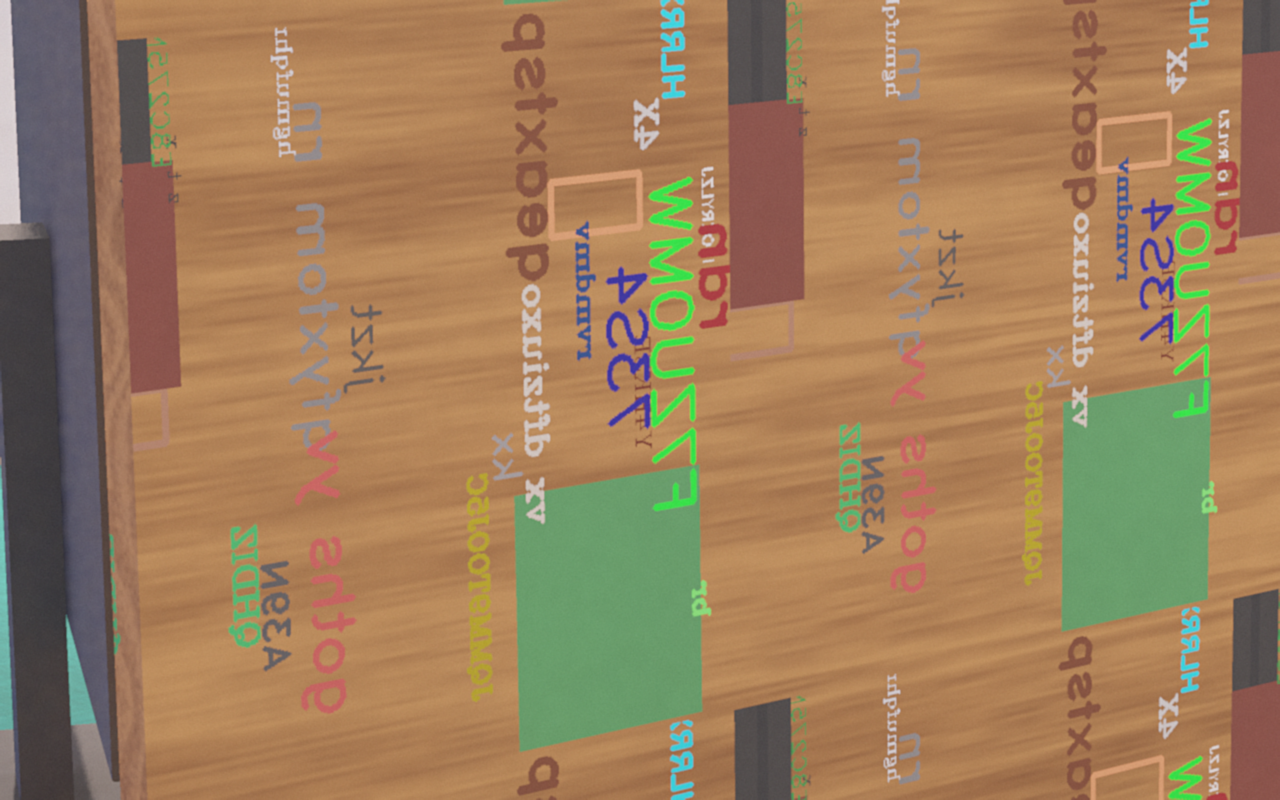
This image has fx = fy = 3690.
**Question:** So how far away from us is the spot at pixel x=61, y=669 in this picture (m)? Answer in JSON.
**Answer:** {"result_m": 1.74}

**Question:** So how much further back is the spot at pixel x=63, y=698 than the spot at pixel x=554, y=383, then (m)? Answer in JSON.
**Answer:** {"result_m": 0.31}

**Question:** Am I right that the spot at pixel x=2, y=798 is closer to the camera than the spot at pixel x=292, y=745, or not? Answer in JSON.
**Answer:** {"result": false}

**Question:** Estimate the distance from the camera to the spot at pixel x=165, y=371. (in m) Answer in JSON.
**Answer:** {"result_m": 1.32}

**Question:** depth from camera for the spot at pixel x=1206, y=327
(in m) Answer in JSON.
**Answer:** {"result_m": 1.65}

